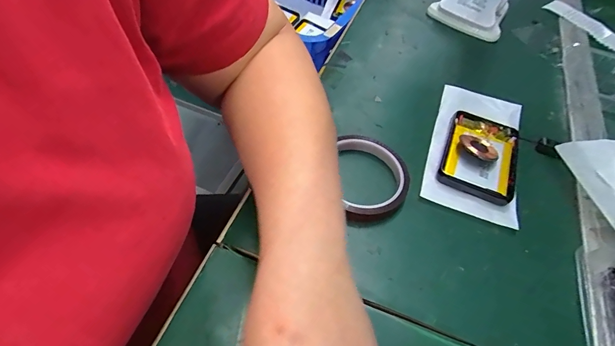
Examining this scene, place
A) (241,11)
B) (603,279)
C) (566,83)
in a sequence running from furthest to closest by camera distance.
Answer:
(566,83)
(603,279)
(241,11)

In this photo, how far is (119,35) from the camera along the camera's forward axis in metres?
0.168

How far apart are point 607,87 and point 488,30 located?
6.85 inches

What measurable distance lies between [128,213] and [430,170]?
0.278 m

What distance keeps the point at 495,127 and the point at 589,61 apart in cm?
22.1

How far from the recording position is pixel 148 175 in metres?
0.191

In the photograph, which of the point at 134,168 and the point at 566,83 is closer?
the point at 134,168

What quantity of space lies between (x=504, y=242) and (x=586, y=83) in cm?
31.2

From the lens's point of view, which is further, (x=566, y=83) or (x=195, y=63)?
(x=566, y=83)

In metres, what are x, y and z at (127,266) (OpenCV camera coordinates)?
(-0.095, 0.049, 0.190)

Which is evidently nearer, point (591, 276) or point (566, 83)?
point (591, 276)

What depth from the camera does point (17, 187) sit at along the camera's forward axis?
141 mm

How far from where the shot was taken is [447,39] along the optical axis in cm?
53.0

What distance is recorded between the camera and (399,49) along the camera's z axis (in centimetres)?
49.0

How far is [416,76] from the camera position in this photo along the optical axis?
0.472 metres

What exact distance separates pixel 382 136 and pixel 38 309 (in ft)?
1.046

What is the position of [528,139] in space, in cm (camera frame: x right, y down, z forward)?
(24.9, -3.8, 40.8)

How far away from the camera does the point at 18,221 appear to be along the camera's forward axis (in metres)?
0.143

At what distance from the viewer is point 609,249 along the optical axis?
0.313 meters

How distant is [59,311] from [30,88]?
0.099 m

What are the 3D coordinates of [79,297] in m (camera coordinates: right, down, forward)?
(-0.108, 0.059, 0.172)

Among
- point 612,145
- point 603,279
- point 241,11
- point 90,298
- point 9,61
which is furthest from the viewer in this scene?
point 612,145

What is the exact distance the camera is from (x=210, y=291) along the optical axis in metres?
0.271
